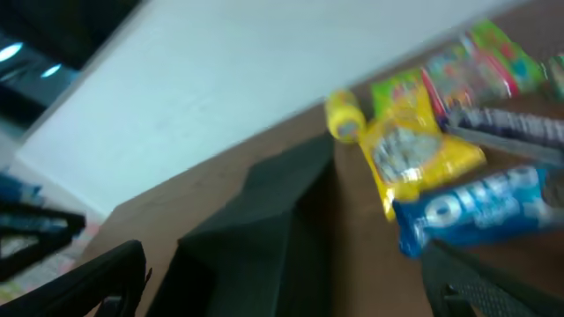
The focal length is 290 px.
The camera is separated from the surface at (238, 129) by 750 mm.
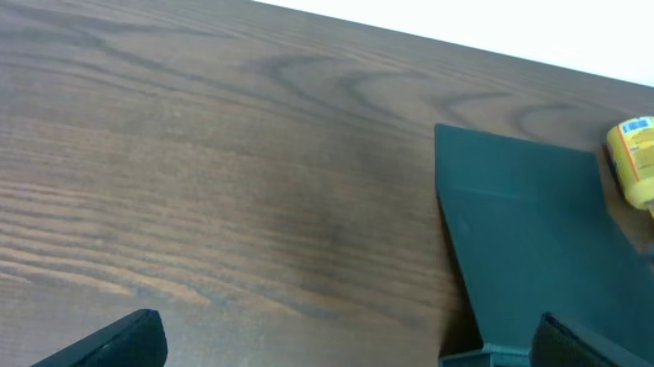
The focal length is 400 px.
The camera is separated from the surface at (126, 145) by 378 mm.
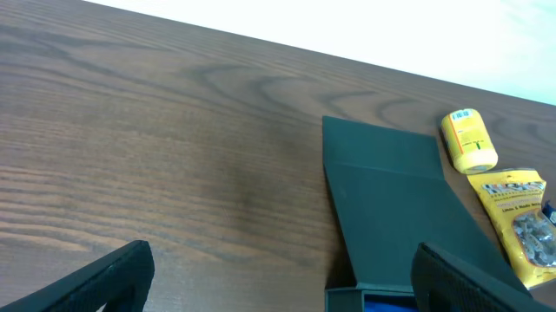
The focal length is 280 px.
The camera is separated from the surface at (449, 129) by 452 mm.
